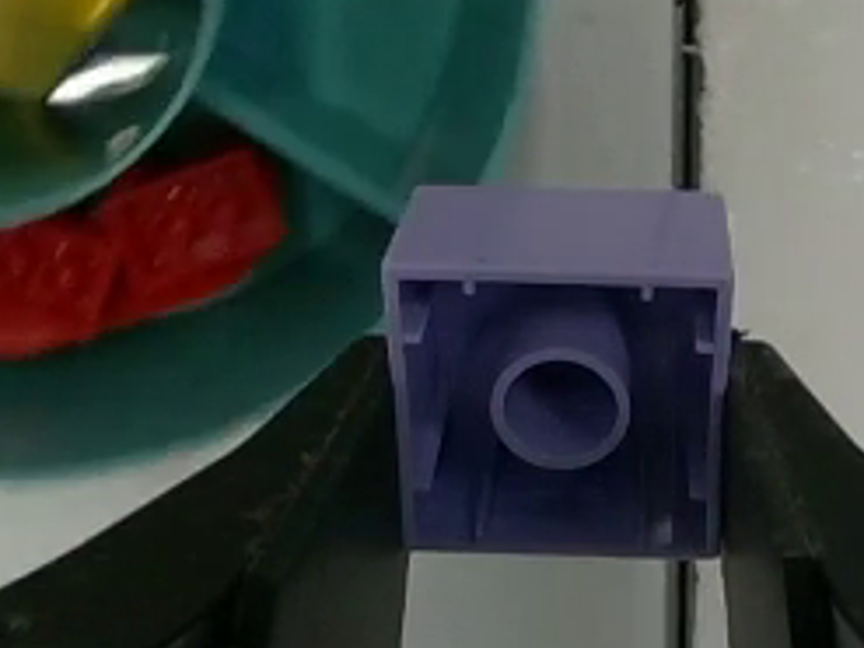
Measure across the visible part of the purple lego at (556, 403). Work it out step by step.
Physical span ≈ 3.4 cm
Endpoints: (553, 550), (561, 189)
Span in pixels = √((561 - 553)² + (550 - 189)²) = 361 px
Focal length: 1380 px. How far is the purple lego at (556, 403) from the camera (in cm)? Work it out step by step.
Depth = focal length · physical span / span in pixels = 1380 · 3.4 / 361 = 13.0 cm
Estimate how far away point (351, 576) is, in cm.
10.8
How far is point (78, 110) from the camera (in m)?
0.173
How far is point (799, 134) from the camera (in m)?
0.304
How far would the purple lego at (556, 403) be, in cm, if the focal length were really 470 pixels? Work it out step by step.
Depth = focal length · physical span / span in pixels = 470 · 3.4 / 361 = 4.4 cm
